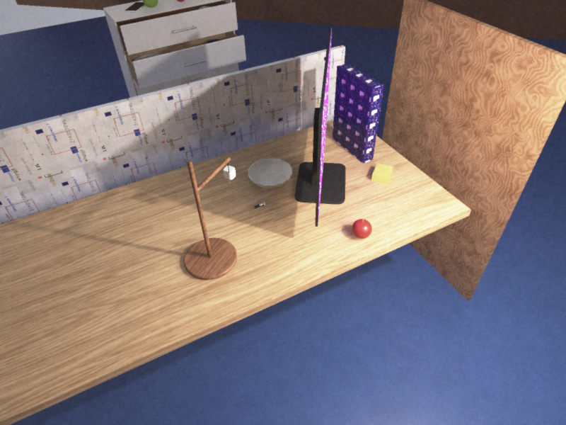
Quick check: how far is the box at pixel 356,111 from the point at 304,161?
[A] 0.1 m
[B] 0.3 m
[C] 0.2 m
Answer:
B
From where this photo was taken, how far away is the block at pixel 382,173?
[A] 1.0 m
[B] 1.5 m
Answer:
B
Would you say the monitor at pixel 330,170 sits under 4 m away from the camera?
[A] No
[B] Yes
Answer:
B
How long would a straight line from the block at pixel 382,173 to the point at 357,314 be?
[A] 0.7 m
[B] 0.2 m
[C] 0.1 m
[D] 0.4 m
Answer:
A
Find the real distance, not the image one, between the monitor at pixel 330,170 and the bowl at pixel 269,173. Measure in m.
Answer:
0.2 m
